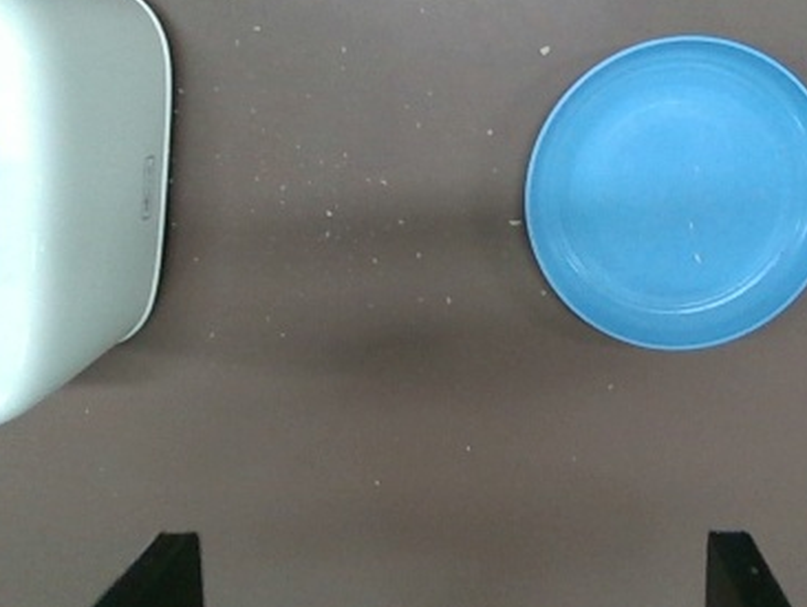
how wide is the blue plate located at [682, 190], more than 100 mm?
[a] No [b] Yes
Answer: b
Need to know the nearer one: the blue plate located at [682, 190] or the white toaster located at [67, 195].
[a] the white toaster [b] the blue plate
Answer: a
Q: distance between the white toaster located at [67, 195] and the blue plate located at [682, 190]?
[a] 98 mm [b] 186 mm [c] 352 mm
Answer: c
